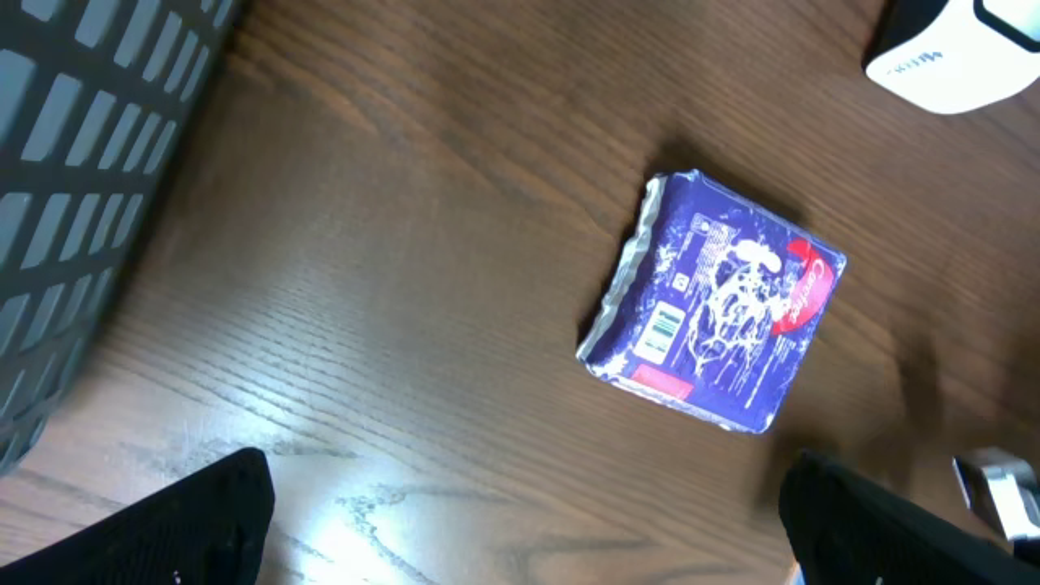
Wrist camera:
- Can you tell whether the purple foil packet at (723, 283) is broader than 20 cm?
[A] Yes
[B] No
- B
